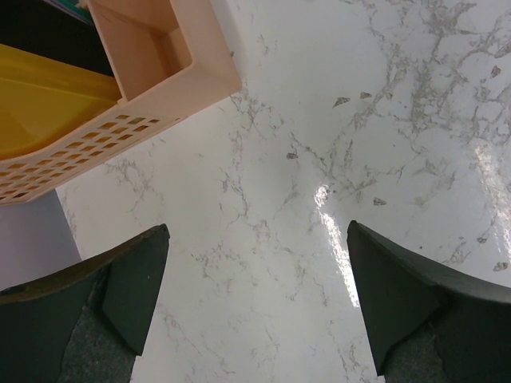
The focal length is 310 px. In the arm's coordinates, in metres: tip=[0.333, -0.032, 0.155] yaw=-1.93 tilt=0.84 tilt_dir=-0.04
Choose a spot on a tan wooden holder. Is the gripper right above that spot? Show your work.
Tan wooden holder: pixel (168, 51)
Going straight down, the gripper lands at: (310, 198)
Error right in the image ≈ -0.140 m
Error up in the image ≈ 0.142 m
Image right, in the arm's axes = (cos(yaw), sin(yaw)) = (cos(-1.93), sin(-1.93)) = (-0.352, -0.936)
Image up, in the arm's axes = (-sin(yaw), cos(yaw)) = (0.936, -0.352)
Move = error right · image right + error up · image up = -0.140 · (-0.352, -0.936) + 0.142 · (0.936, -0.352) = (0.182, 0.081) m
Target = tip + move = (0.333, -0.032) + (0.182, 0.081) = (0.515, 0.049) m
Distance to move = √(0.182² + 0.081²) = 0.199 m
Lined up (within 0.02 m)? 0.199 ≥ 0.02, so no
